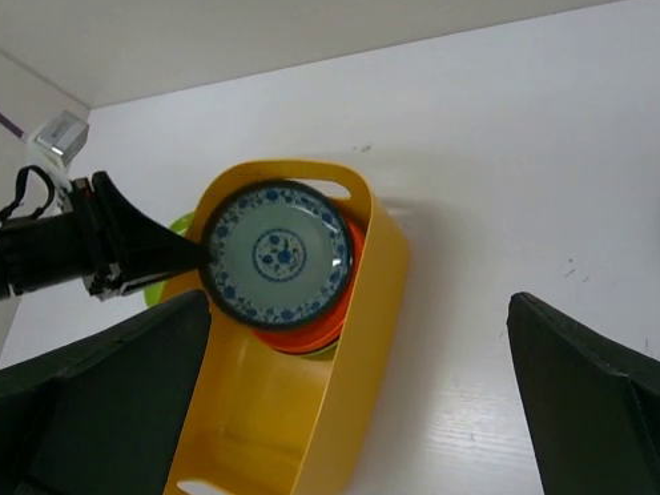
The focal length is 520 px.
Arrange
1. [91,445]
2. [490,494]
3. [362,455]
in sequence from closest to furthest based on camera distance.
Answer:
1. [91,445]
2. [490,494]
3. [362,455]

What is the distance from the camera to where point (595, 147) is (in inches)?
18.42

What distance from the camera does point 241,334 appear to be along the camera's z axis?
583mm

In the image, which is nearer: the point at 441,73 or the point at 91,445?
the point at 91,445

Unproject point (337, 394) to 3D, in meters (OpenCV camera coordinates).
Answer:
(0.006, 0.115, 0.413)

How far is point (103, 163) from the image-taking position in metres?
0.872

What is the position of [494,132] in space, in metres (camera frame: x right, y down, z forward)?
(0.171, -0.120, 0.528)

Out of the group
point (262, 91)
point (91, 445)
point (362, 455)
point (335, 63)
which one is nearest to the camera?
point (91, 445)

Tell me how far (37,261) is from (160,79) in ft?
1.606

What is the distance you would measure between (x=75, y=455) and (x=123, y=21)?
74.0 cm

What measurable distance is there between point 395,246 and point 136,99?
23.94 inches

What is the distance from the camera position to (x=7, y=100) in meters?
0.847

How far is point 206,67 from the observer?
764 millimetres

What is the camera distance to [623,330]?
0.405 metres

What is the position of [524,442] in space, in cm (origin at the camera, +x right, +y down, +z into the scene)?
(15.9, 15.9, 41.6)

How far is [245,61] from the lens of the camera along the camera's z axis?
2.412 ft

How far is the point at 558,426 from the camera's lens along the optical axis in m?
0.105

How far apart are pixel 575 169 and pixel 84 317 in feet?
2.162

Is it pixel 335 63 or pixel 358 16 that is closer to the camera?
pixel 358 16

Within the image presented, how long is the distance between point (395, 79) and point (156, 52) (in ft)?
1.187

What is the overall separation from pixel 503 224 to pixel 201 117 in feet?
1.605

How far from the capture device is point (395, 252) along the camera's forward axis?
19.06 inches
